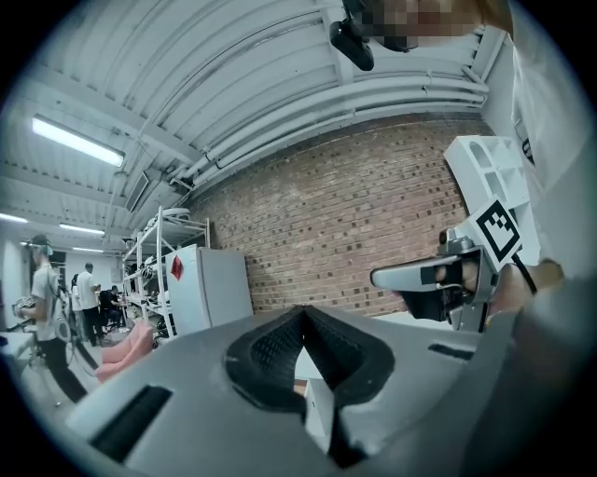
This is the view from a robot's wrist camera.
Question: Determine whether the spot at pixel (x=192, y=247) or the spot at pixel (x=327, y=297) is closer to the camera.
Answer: The spot at pixel (x=192, y=247).

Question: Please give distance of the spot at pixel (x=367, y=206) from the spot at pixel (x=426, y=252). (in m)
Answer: 0.612 m.

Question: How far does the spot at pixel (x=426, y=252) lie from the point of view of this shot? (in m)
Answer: 0.892 m.

